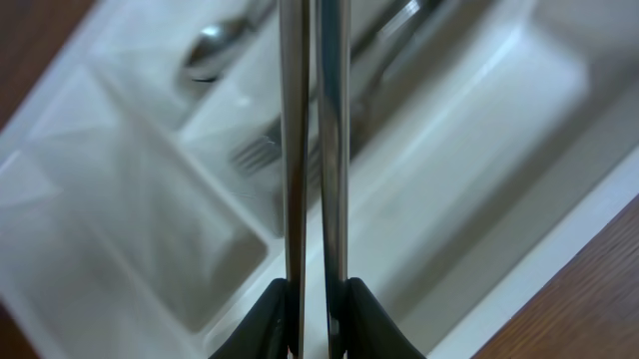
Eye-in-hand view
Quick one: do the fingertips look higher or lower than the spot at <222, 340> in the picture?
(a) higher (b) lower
(a) higher
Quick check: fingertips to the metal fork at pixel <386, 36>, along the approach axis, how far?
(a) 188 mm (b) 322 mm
(a) 188 mm
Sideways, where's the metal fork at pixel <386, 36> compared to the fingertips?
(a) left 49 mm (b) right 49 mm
(b) right 49 mm
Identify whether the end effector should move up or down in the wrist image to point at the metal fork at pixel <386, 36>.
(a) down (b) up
(b) up
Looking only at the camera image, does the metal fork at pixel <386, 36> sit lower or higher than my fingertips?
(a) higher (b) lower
(a) higher
